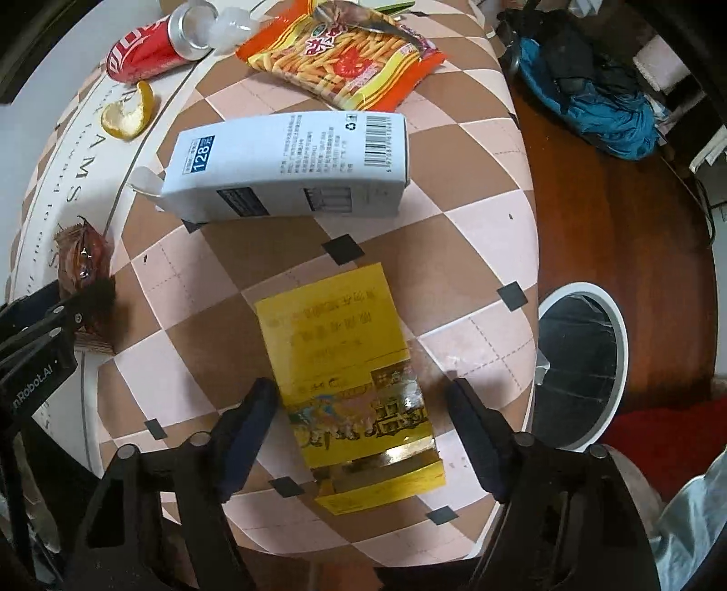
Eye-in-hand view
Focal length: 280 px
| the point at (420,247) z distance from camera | 13 cm |
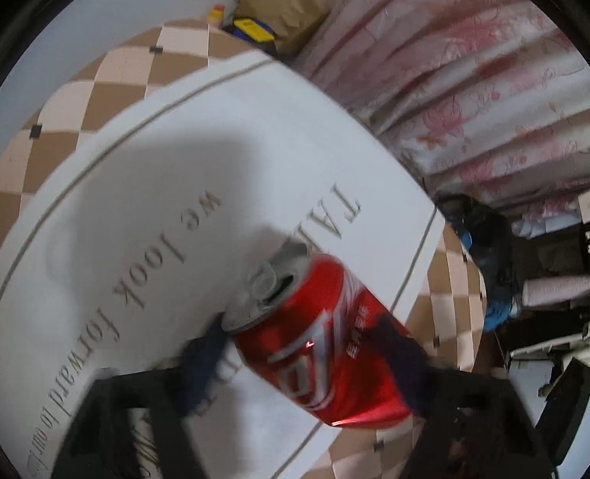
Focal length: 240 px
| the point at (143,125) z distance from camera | 13 cm |
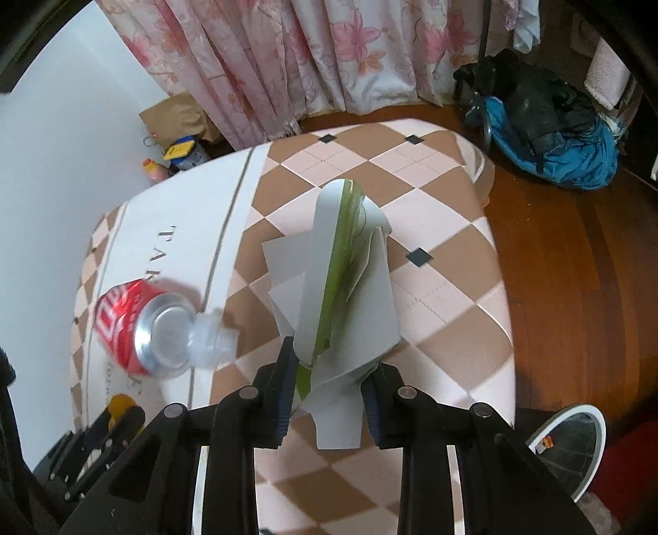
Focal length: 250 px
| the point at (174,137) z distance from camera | 72 cm |
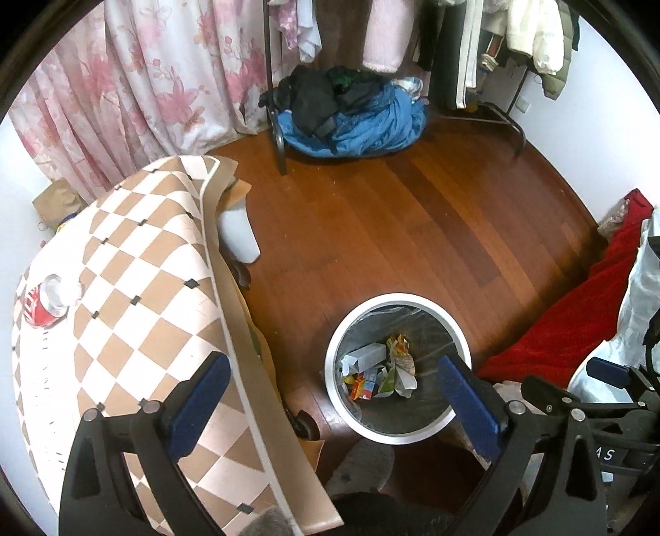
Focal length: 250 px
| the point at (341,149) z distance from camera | 82 cm |
